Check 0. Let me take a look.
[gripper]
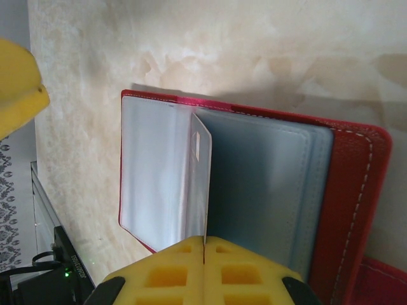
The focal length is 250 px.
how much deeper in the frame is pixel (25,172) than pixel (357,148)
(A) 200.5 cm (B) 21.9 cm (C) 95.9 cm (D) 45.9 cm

D

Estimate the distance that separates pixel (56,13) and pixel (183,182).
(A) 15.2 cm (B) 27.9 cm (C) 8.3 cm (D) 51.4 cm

B

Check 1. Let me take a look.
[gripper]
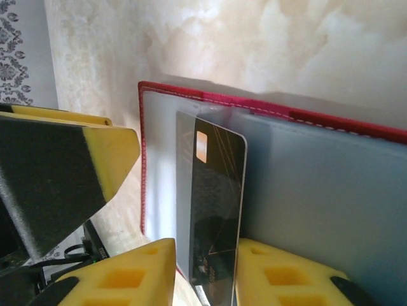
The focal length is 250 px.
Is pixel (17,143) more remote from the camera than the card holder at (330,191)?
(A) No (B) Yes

B

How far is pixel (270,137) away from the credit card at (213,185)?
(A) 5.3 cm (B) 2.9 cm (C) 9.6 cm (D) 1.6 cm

B

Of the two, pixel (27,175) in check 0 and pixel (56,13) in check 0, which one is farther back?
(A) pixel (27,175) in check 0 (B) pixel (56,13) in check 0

A

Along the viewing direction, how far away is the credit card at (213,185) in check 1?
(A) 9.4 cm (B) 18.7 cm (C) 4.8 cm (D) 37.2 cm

A

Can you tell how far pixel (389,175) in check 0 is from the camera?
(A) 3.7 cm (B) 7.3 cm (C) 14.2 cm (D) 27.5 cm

B

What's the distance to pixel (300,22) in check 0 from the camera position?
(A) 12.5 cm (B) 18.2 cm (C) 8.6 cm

C

